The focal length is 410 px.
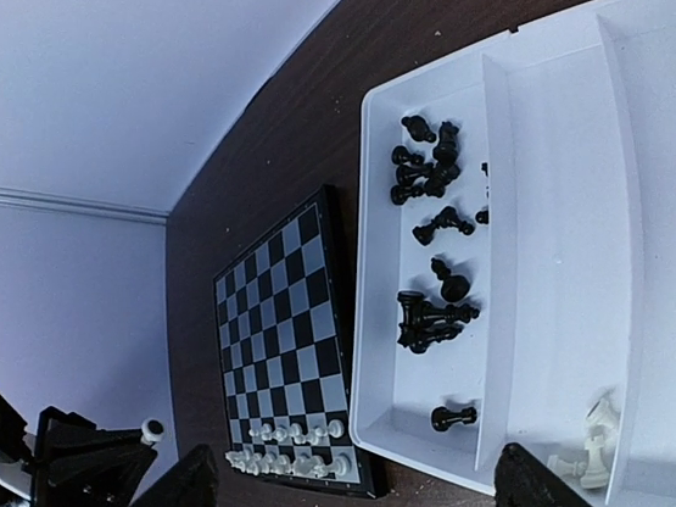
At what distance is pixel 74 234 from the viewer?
80.9cm

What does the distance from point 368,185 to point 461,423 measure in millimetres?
181

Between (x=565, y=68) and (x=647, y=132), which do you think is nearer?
(x=647, y=132)

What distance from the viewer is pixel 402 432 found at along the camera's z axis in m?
0.288

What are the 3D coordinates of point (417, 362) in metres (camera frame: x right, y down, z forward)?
(0.057, 0.080, 0.291)

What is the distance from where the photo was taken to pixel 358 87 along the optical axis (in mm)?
385

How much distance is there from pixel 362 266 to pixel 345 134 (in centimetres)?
16.0

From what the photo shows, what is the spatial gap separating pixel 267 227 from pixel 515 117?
33.0cm

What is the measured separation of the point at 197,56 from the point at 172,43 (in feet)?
0.145

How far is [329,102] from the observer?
0.422 meters

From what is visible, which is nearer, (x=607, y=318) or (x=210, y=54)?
(x=607, y=318)

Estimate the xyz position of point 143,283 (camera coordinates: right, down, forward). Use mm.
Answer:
(-443, 68, 869)

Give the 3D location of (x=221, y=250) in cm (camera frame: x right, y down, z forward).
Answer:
(-17.9, -0.5, 61.6)

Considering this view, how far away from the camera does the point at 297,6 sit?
1.520 feet

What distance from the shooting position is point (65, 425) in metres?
0.237

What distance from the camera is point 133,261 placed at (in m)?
0.874

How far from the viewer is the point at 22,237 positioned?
727mm

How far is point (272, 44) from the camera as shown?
1.703 feet

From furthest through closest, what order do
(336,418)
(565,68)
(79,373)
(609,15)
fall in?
1. (79,373)
2. (336,418)
3. (565,68)
4. (609,15)

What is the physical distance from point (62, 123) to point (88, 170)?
0.157 metres

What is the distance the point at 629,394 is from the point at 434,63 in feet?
0.765

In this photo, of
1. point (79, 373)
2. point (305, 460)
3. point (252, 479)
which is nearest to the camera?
point (305, 460)

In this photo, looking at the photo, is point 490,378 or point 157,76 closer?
point 490,378
